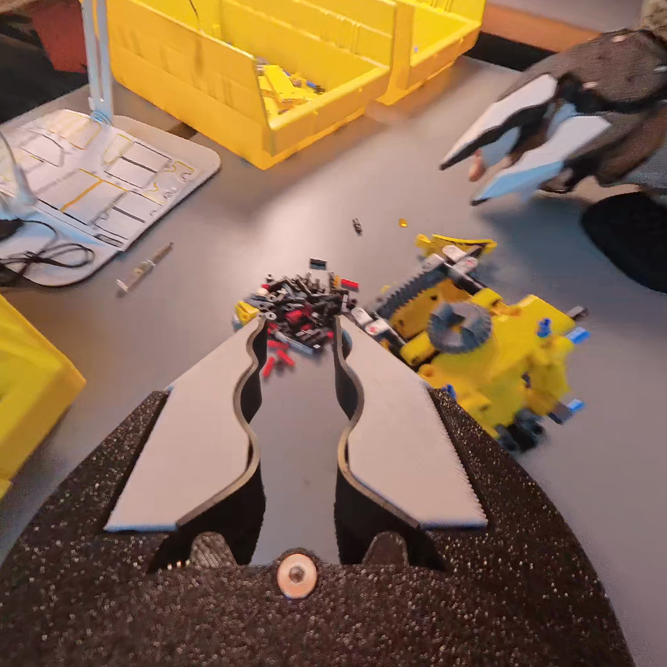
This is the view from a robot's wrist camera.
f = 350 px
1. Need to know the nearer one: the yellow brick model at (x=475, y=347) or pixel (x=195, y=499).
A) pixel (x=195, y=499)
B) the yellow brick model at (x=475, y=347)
A
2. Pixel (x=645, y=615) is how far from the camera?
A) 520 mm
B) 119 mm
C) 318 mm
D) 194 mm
D
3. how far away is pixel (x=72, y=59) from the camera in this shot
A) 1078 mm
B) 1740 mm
B
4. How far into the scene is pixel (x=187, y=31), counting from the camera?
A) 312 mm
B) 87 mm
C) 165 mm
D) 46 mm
A
